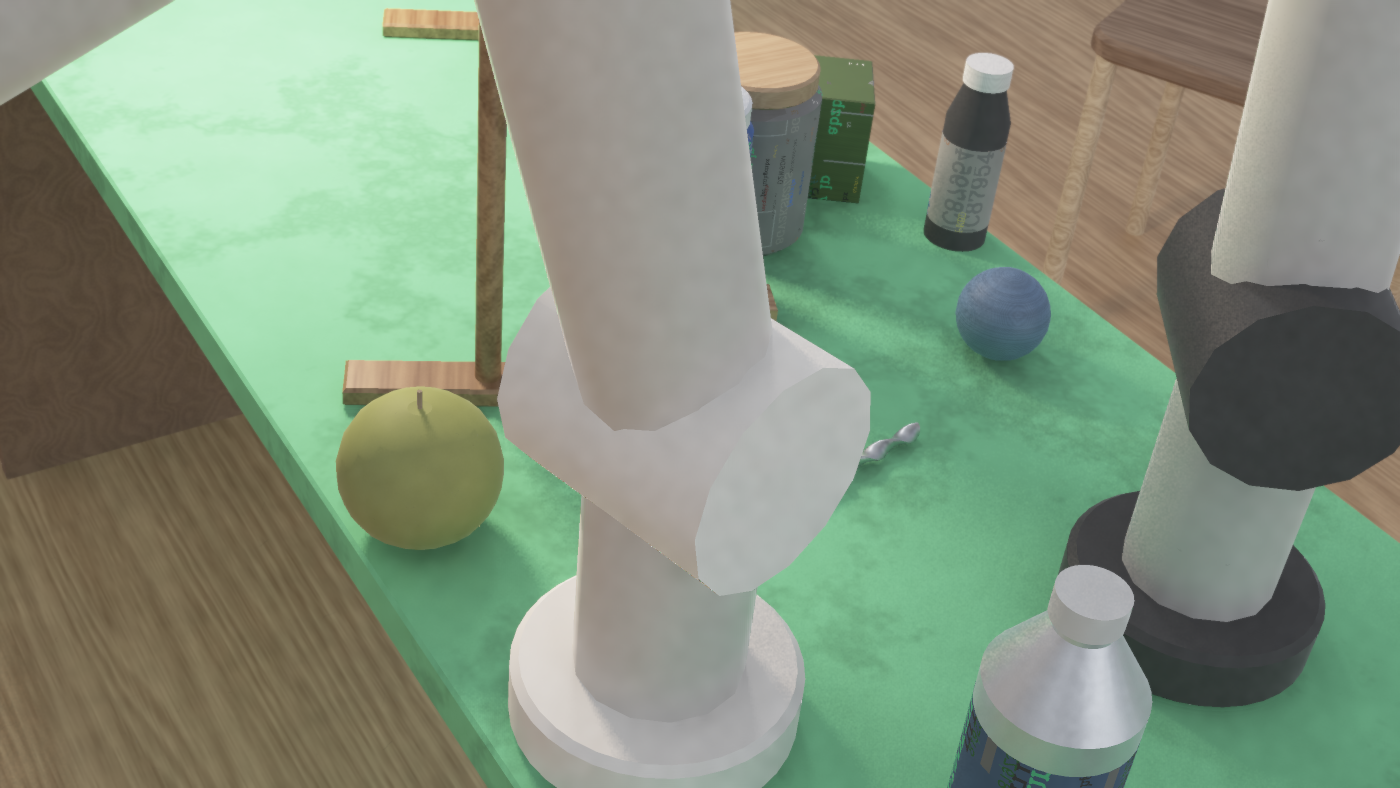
The range from the camera to the ball at (x=1003, y=313) is 100.8 centimeters.
Measured in 3D, the distance from the ball at (x=1003, y=313) to the bottle at (x=970, y=156) is 14.0 centimeters.
The range offset of point (x=428, y=334) beyond point (x=1231, y=594) is 19.9 centimeters.
Of point (x=1343, y=491) and point (x=798, y=121), the one sitting further away is point (x=1343, y=491).
